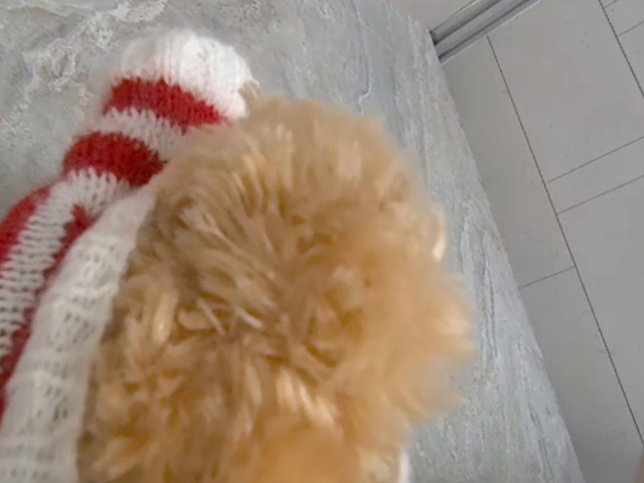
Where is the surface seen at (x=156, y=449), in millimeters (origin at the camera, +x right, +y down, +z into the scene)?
(-20, 23, 76)

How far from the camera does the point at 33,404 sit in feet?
0.248

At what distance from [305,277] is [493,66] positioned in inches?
33.88

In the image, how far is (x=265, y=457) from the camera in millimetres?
77

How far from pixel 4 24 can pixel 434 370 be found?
310mm

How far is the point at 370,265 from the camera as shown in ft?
0.296

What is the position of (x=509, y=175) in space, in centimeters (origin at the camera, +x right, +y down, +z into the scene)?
(21.5, -7.2, 86.3)

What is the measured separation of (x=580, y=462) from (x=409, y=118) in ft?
1.277

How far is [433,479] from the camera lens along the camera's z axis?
19.15 inches

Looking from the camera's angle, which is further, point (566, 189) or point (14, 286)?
point (566, 189)

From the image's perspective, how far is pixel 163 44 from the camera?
0.122m

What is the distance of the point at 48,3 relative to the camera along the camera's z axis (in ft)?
1.155

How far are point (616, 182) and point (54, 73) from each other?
0.646m

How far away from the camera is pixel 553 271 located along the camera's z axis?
2.690 feet

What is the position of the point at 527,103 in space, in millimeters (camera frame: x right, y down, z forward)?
(236, -154, 865)

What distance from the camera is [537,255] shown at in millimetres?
831

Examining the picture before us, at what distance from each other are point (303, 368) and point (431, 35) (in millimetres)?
882

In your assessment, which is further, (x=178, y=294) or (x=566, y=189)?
(x=566, y=189)

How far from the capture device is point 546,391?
0.723 meters

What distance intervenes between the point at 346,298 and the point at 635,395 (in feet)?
2.464
